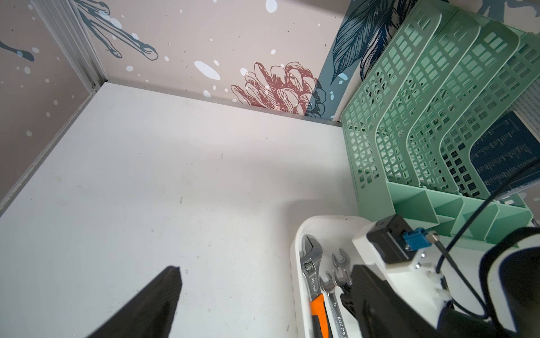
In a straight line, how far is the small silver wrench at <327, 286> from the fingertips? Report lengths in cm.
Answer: ~27.8 centimeters
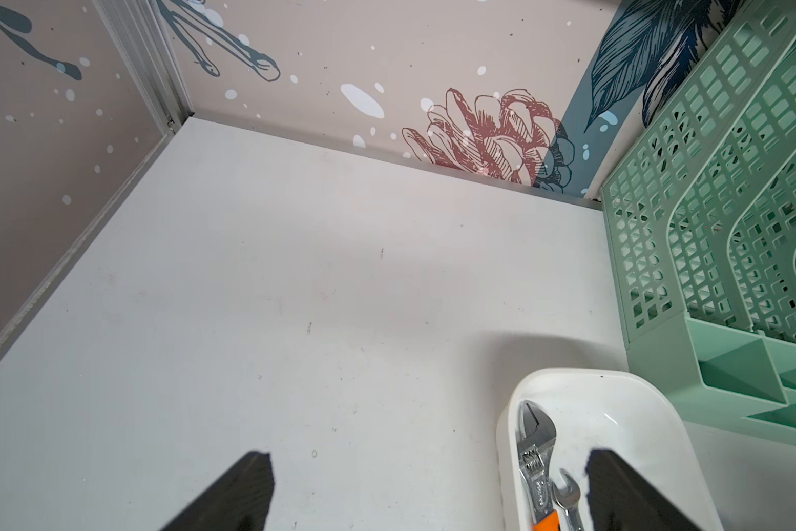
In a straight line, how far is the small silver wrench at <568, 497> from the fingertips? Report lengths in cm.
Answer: ~29.2 centimeters
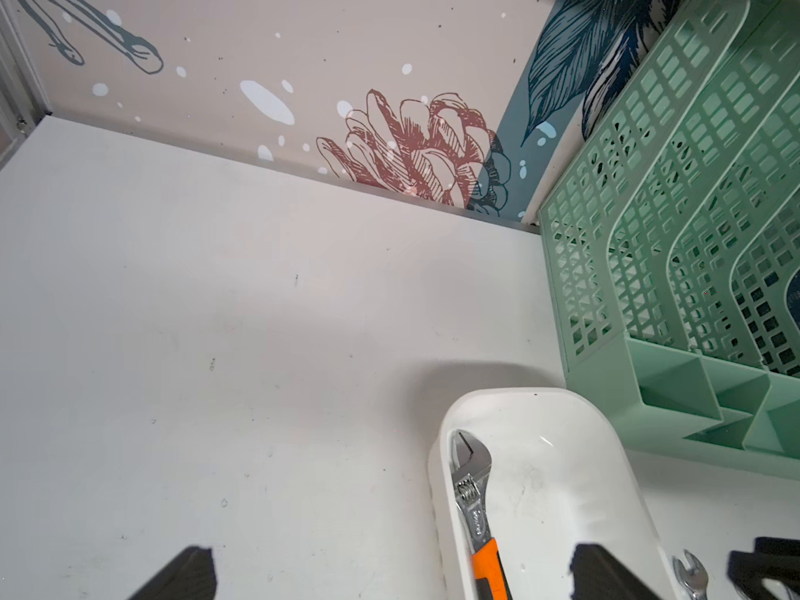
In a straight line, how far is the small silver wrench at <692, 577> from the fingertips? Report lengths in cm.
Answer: ~40.7 centimeters
